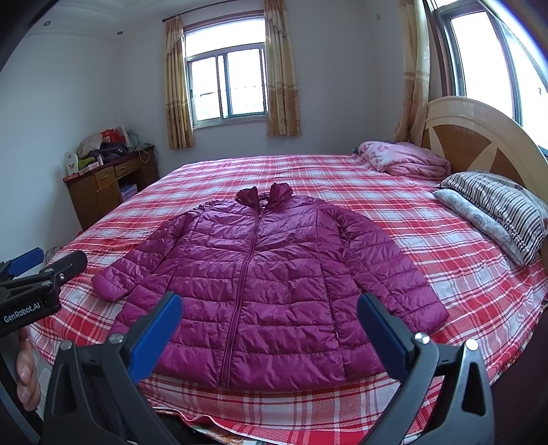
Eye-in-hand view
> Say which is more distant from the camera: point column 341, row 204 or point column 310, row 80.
point column 310, row 80
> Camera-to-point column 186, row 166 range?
153 centimeters
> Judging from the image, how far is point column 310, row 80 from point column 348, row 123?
64 centimeters
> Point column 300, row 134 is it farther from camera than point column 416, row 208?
yes
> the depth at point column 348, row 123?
199 centimeters
